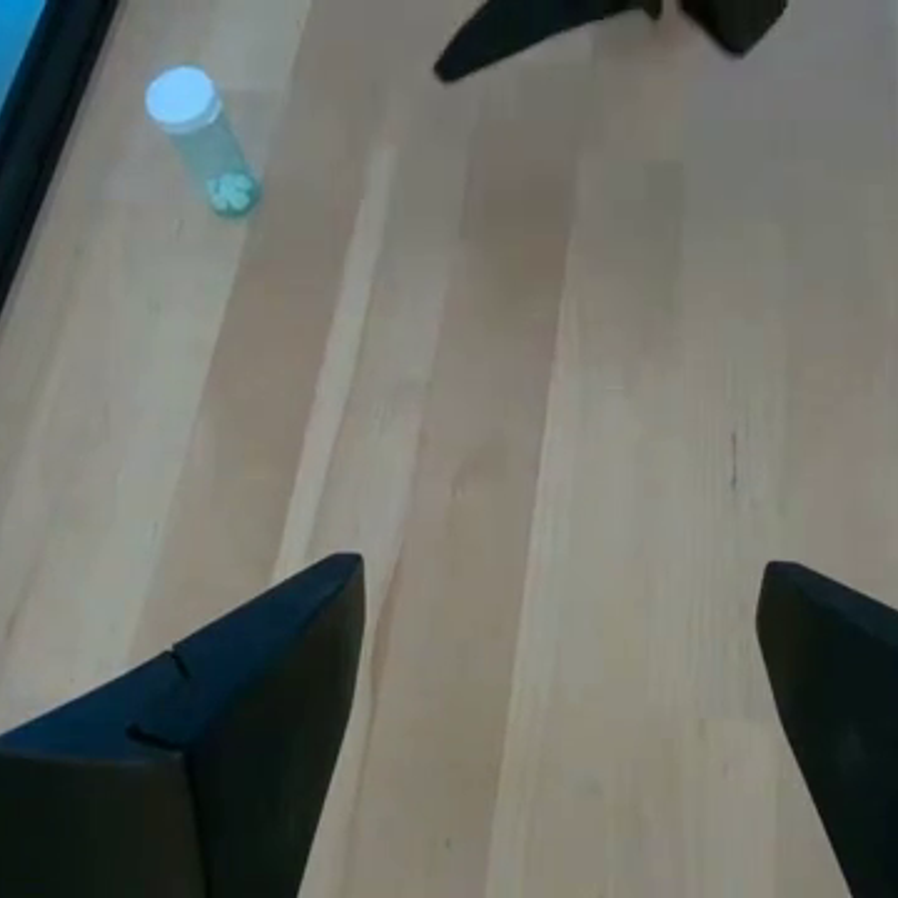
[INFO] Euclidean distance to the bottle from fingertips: 28.5 cm
